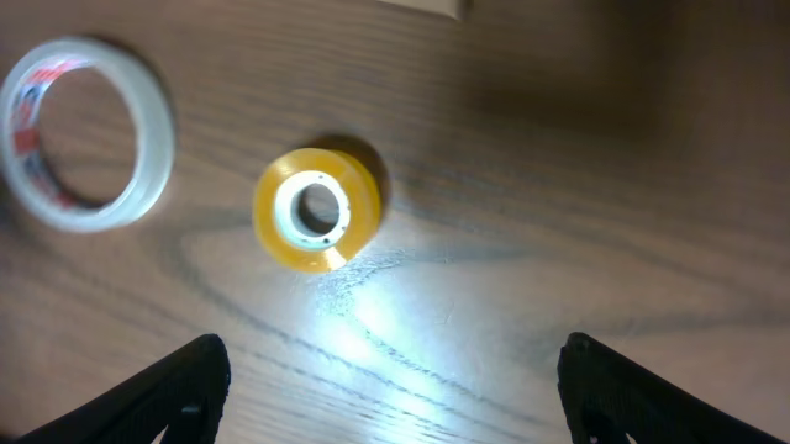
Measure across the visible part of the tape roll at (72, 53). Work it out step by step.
True span ≈ 9.6 cm
Edge pixels: (87, 40), (87, 231)
Apparent span = 231 − 40 = 191 px
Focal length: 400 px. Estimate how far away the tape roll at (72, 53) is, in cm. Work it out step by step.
Distance = focal length × true span / apparent span = 400 × 9.6 / 191 = 20.1 cm
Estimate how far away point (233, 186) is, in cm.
19.9
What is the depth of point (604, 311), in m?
0.176
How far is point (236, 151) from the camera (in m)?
0.196
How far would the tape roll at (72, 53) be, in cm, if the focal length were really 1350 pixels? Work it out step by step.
Distance = focal length × true span / apparent span = 1350 × 9.6 / 191 = 67.9 cm
